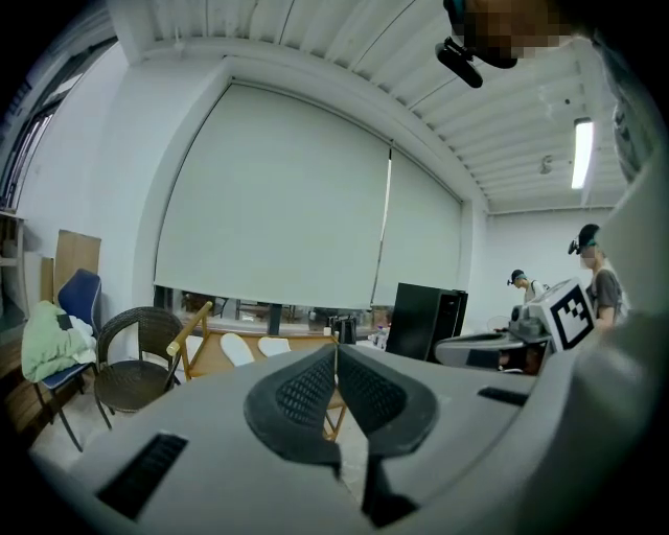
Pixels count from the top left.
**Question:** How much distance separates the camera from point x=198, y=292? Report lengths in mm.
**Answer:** 853

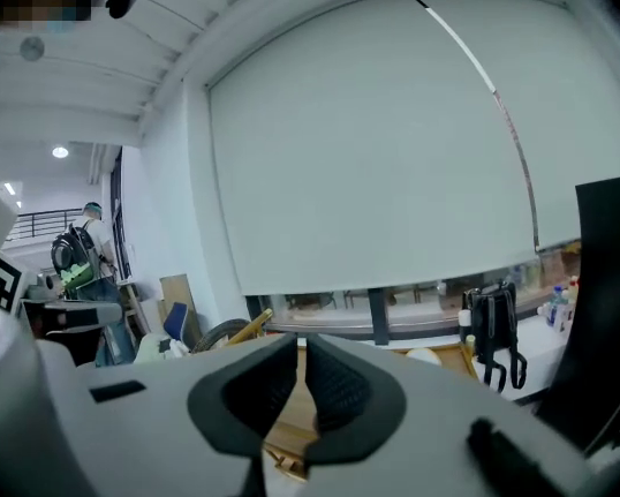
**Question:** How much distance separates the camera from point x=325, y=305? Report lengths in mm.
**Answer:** 1288

